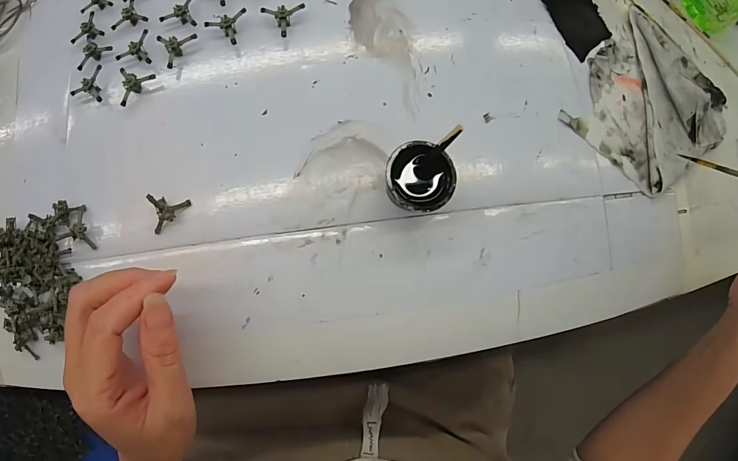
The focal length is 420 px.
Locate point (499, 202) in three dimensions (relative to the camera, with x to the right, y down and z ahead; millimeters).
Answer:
(84, -18, 258)

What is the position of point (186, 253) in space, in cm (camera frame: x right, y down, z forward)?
(-10.8, 1.3, 22.9)

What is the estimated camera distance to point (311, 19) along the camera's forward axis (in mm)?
253

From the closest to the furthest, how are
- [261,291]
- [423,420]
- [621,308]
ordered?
[261,291] < [621,308] < [423,420]

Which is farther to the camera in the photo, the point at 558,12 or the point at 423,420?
the point at 423,420

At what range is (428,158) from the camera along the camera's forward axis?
0.219m

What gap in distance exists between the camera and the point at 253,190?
9.34 inches

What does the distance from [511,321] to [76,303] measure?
24.7cm

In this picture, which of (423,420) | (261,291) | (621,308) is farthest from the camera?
(423,420)

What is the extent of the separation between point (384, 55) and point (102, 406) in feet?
0.839

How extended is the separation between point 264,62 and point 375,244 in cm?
13.6

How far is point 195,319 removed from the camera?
228 millimetres

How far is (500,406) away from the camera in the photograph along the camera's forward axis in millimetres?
437

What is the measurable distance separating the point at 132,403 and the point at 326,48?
9.30 inches

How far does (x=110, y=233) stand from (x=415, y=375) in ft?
1.040

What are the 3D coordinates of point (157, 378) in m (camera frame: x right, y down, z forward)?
(-0.094, 0.066, 0.160)

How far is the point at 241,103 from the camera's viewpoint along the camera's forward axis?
24.2cm

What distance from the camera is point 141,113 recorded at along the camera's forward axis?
0.771ft

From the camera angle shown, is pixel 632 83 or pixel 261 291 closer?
pixel 261 291

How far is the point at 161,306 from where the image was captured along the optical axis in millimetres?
161

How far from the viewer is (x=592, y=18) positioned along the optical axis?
0.285 metres

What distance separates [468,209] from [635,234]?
0.476ft
